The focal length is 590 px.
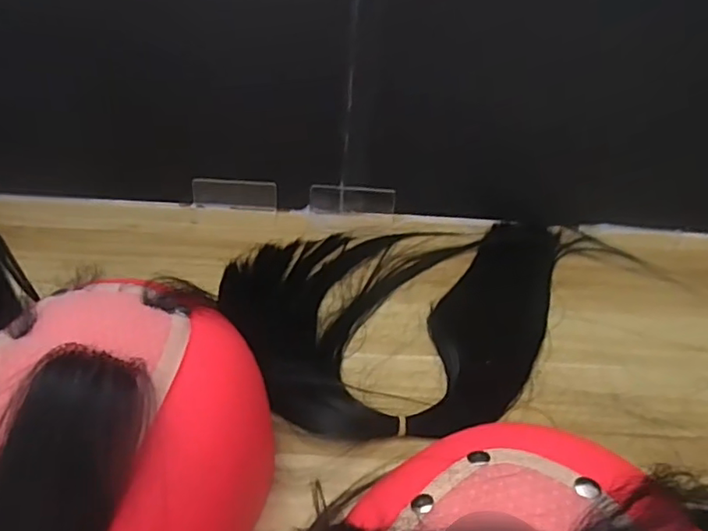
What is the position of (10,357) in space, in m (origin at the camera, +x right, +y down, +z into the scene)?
(-0.158, 0.042, 0.256)

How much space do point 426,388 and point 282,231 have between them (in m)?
0.214

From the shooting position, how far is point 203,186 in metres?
0.563

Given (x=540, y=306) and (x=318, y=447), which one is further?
(x=540, y=306)

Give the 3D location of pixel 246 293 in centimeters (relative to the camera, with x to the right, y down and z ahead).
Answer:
(-9.0, 2.4, 48.2)

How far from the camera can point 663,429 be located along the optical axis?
16.09 inches

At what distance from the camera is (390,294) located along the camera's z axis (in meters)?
0.501

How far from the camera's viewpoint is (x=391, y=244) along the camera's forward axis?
21.79 inches

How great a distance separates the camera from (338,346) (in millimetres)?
447

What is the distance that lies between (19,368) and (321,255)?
311 millimetres

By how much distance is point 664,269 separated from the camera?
0.559 metres

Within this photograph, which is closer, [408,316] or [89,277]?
[89,277]

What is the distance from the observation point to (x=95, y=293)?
29.6cm

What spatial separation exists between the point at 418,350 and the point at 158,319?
0.220 m

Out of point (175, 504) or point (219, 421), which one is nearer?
point (175, 504)

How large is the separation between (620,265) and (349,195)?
0.251m

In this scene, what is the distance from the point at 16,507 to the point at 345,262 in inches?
13.71

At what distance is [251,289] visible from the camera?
48.9 cm

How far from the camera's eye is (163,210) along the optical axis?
22.46 inches

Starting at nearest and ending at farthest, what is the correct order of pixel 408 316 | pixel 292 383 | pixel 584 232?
pixel 292 383 < pixel 408 316 < pixel 584 232

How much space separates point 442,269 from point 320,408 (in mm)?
190

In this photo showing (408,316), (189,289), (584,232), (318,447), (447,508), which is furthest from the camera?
(584,232)

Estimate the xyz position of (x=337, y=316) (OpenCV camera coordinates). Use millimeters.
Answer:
(-15, 41, 474)
